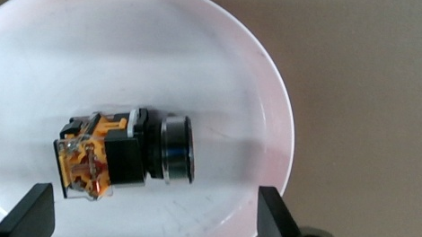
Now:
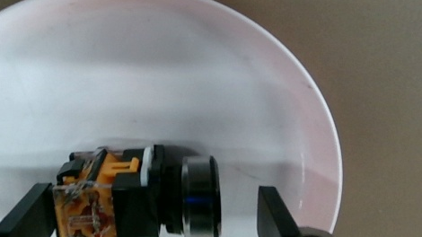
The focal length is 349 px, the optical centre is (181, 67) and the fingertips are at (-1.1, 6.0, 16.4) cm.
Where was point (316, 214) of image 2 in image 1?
[273, 165]
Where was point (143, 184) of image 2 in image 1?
[129, 136]
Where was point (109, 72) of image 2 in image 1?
[100, 49]
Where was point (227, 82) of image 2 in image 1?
[199, 56]
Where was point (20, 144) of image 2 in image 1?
[28, 111]
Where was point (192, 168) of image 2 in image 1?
[170, 125]
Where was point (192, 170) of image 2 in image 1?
[170, 127]
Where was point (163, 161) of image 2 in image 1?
[147, 119]
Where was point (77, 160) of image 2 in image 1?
[76, 121]
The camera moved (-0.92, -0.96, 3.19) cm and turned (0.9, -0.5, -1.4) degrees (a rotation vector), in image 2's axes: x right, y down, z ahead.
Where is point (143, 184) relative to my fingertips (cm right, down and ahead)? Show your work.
In image 1: (129, 136)
Lens distortion: small
With the camera's turn undone = (129, 136) rotated by (-0.9, 0.5, 1.4) degrees = (130, 140)
Parallax in y = 140 - 184 = -44 px
Pixels from centre = 140 - 67 = 73 px
Depth = (focal length × move down - pixels from centre × move ahead) / parallax = (349 × (-0.96) - 73 × 3.19) / (-44) = (-335.04 - 232.87) / (-44) = -567.91 / (-44) = 12.9 cm
Right of the camera = (x - centre x) × depth / focal length = (143 - 181) × 12.9 / 349 = -1.4 cm
Down from the camera = (y - centre y) × depth / focal length = (184 - 67) × 12.9 / 349 = 4.3 cm
Offset = (right, down, depth) - fingertips = (-1.4, 4.3, 12.9) - (-1.1, 6.0, 16.4) = (-0.3, -1.7, -3.5) cm
Between the fingers? no
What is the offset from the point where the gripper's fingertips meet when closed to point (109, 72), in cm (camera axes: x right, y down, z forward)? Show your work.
In image 1: (100, 49)
Lens distortion: small
With the camera's turn undone = (100, 49) rotated by (-0.9, 0.5, 1.4) degrees = (104, 53)
Parallax in y = 53 - 72 = -19 px
Pixels from centre = 53 - 67 = -14 px
Depth = (focal length × move down - pixels from centre × move ahead) / parallax = (349 × (-0.96) - (-14) × 3.19) / (-19) = (-335.04 - (-44.66)) / (-19) = -290.38 / (-19) = 15.3 cm
Right of the camera = (x - centre x) × depth / focal length = (109 - 181) × 15.3 / 349 = -3.2 cm
Down from the camera = (y - centre y) × depth / focal length = (72 - 67) × 15.3 / 349 = 0.2 cm
Offset = (right, down, depth) - fingertips = (-3.2, 0.2, 15.3) - (-1.1, 6.0, 16.4) = (-2.1, -5.8, -1.1) cm
Between the fingers? no
